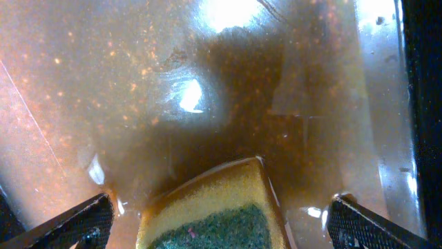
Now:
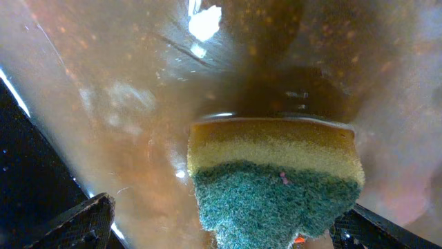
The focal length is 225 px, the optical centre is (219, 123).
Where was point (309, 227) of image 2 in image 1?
out of view
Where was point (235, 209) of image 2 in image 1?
out of view
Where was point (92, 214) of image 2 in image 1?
on the gripper
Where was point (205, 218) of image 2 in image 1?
out of view
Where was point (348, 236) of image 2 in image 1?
on the gripper
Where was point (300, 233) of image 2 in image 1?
out of view
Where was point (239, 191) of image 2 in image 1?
out of view
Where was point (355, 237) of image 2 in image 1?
on the gripper
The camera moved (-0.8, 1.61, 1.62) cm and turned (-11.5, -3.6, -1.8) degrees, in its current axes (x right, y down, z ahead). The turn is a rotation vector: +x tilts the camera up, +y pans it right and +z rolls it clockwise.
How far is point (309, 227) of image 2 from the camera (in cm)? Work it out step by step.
In image 1: out of view, so can't triangulate
Depth ≈ 7.6 cm
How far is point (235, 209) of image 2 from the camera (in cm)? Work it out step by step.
In image 1: out of view, so can't triangulate
Depth ≈ 7.6 cm
